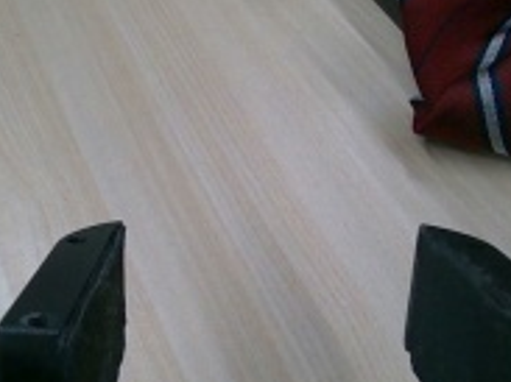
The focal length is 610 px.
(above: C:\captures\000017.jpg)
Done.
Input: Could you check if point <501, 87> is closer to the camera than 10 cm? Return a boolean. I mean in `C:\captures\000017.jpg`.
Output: false
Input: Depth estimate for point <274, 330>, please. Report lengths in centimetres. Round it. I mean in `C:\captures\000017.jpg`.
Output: The camera is 18 cm from point <274, 330>.
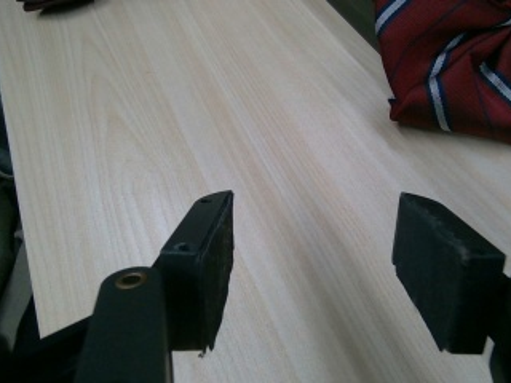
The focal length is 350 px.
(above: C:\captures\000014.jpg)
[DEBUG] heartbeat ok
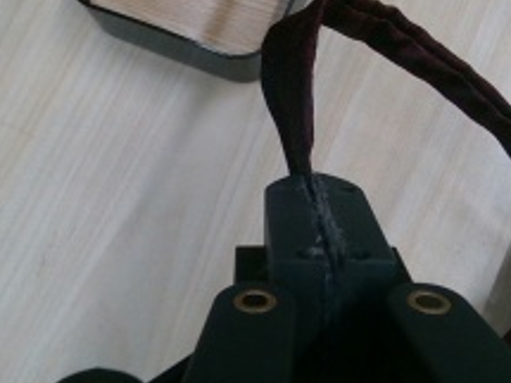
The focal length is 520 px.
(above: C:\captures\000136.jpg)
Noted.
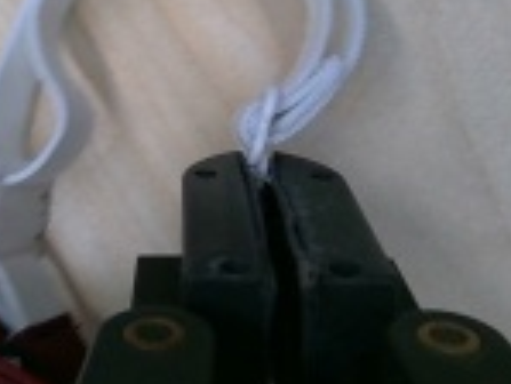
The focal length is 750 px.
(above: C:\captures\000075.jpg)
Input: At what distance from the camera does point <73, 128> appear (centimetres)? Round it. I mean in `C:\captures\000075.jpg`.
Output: 12 cm or so.
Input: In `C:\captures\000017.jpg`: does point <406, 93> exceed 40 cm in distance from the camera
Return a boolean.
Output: false
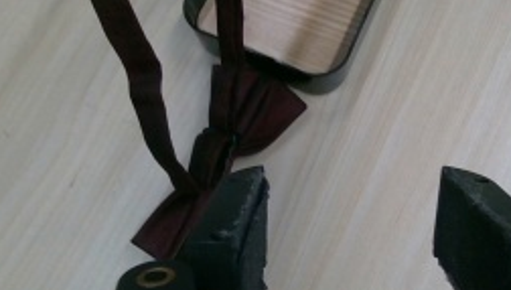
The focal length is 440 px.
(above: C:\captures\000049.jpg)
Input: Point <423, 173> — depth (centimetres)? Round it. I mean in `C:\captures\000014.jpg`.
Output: About 17 cm from the camera.
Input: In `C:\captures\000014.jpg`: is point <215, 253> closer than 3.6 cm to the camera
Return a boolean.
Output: false
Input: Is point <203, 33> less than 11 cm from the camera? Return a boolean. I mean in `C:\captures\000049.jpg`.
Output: false
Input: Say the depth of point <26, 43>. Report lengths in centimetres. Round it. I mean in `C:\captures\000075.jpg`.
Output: I'd say 11 cm.
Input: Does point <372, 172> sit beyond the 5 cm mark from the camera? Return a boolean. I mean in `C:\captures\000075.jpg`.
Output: true
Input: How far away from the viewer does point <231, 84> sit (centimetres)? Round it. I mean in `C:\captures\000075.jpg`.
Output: 12 cm, roughly.
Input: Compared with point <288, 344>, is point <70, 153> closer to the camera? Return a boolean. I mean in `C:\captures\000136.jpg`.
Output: false
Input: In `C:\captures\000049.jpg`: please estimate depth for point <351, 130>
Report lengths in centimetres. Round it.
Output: 26 cm or so.
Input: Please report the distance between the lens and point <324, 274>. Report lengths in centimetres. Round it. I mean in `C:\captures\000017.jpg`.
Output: 19 cm from the camera.
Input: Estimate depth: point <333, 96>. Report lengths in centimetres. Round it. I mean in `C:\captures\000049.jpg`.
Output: Roughly 26 cm from the viewpoint.
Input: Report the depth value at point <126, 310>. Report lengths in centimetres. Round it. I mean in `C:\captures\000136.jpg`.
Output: The camera is 23 cm from point <126, 310>.
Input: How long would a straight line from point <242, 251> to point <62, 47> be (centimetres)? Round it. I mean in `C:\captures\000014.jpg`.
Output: approx 22 cm
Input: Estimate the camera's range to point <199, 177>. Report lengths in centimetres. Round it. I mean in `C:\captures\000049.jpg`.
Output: 26 cm.
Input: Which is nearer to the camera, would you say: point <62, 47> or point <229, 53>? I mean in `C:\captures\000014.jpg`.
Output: Looks like point <229, 53>.
